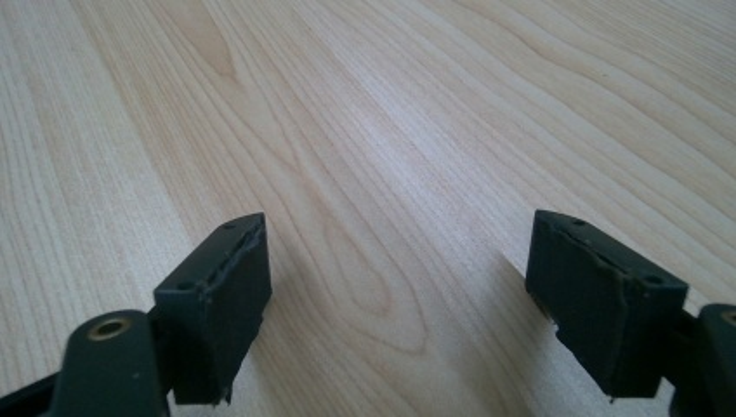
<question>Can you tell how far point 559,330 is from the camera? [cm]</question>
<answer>Somewhere near 7.9 centimeters.</answer>
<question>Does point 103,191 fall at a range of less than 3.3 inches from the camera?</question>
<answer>Nope</answer>
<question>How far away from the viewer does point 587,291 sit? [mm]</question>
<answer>About 69 millimeters from the camera.</answer>
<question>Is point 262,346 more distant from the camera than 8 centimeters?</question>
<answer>Yep</answer>
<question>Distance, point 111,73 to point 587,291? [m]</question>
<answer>I get 0.172 meters.</answer>
